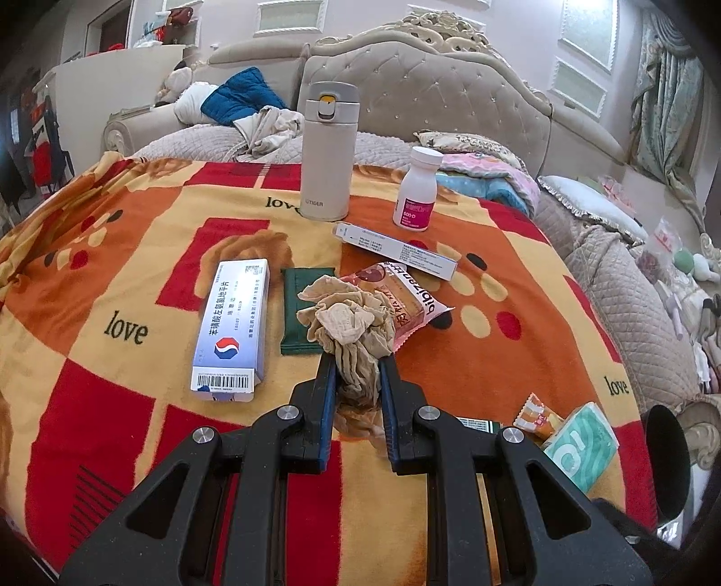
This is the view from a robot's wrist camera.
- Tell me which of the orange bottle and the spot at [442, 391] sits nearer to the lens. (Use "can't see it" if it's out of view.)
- can't see it
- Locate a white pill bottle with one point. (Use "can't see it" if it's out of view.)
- [417, 189]
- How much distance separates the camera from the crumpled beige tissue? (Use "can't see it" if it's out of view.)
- 4.3 inches
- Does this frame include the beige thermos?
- Yes
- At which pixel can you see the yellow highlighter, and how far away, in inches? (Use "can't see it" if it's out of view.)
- can't see it
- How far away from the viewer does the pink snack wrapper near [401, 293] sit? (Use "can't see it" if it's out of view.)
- 8.7 inches
